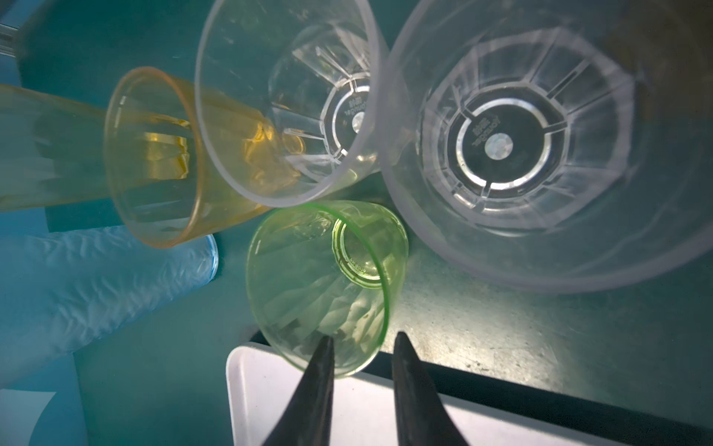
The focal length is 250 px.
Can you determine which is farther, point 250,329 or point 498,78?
point 250,329

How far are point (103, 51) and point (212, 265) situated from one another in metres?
0.279

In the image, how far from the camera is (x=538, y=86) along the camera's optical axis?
12.9 cm

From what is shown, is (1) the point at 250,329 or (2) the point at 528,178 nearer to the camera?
(2) the point at 528,178

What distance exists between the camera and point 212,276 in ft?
0.816

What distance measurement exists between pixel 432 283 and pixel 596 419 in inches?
4.06

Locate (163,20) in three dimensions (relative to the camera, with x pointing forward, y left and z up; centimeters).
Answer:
(24.4, 19.2, 16.8)

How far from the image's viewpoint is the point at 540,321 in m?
0.140

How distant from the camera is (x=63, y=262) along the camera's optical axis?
152 mm

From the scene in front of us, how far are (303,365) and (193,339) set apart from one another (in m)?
0.238

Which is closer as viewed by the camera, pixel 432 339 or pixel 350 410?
pixel 432 339

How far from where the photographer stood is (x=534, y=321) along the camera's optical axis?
141 millimetres

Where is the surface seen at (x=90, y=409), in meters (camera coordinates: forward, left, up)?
(0.424, 0.454, -0.325)

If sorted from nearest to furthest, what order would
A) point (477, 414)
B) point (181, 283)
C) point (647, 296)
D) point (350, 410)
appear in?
point (647, 296)
point (477, 414)
point (350, 410)
point (181, 283)

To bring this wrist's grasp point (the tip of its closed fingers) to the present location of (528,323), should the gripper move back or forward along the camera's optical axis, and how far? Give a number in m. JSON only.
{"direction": "forward", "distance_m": 0.048}

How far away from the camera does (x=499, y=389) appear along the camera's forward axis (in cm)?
15.3

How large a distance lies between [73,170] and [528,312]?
0.316 metres

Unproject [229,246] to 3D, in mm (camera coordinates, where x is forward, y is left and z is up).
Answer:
(239, 124, -38)

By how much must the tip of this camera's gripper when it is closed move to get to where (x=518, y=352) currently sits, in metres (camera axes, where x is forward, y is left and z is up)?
(0.052, -0.095, -0.031)

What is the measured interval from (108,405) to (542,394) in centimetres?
59.1

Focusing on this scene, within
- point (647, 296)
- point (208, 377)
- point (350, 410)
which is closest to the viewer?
point (647, 296)

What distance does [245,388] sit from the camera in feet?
0.807

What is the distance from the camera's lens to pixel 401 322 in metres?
0.175

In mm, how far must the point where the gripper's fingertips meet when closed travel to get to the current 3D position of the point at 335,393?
143

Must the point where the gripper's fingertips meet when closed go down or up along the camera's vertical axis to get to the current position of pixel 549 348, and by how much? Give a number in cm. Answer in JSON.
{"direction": "down", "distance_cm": 2.5}

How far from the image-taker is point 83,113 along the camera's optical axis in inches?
7.23

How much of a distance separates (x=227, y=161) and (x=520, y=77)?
0.491ft
